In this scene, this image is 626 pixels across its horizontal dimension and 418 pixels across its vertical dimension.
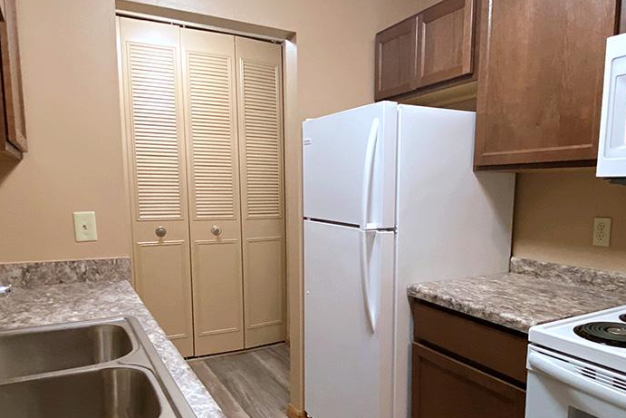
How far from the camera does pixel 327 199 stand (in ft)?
7.07

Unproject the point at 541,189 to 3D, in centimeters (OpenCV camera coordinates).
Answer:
(103, -9, 199)

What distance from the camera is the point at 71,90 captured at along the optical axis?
1896 mm

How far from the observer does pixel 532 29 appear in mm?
1663

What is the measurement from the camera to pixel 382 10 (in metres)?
2.63

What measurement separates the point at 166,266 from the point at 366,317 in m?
1.86

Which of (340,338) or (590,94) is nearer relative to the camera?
(590,94)

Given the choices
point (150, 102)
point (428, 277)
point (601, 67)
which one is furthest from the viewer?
point (150, 102)

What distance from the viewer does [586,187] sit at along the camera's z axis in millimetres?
1808

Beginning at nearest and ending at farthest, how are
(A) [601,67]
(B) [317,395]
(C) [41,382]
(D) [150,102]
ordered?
1. (C) [41,382]
2. (A) [601,67]
3. (B) [317,395]
4. (D) [150,102]

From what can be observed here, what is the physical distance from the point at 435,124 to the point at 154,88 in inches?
82.1

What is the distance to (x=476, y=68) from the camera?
6.34 feet

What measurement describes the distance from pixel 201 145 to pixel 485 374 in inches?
99.1

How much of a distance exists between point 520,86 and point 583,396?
112 centimetres

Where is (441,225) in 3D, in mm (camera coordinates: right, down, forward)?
(546, 73, 1882)

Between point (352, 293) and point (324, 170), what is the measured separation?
0.60 meters

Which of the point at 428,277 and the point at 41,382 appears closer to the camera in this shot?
the point at 41,382

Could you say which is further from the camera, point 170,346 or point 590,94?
point 590,94

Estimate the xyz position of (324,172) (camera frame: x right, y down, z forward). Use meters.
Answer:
(0.06, -0.16, 2.17)

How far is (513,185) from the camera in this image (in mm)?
2080

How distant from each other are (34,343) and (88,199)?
0.76 meters

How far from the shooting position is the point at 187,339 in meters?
3.32

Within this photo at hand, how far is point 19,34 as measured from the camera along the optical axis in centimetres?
182
